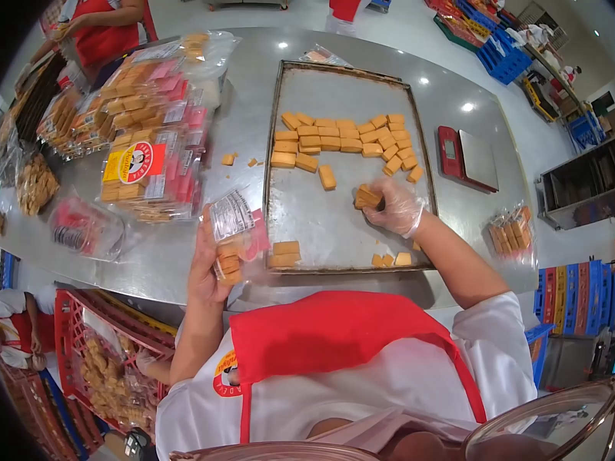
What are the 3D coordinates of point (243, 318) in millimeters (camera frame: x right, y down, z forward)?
(-78, 104, 261)

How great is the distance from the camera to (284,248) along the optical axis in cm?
35.9

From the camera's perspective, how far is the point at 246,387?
0.186 metres

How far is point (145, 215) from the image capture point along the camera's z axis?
33.3cm

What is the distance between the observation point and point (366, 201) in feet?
1.215

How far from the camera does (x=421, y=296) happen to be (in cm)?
42.5

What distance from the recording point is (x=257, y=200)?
432mm

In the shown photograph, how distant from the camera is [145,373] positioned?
23.32 inches

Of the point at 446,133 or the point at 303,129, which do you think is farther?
the point at 446,133

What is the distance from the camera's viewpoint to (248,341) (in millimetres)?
230

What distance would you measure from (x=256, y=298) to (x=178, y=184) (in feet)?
0.733

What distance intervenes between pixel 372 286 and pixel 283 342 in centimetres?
24.4

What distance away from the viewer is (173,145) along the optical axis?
0.285 m

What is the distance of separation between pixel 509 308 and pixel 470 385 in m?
0.165

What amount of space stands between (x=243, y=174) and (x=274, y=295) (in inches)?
9.00

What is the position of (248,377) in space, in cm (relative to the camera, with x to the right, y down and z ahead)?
(-6.1, 14.3, 19.4)

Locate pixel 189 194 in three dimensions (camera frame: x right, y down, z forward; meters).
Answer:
(-0.201, -0.061, 0.360)

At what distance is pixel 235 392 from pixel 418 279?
1.283 feet

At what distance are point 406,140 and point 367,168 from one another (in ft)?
0.349

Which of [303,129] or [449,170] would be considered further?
[449,170]
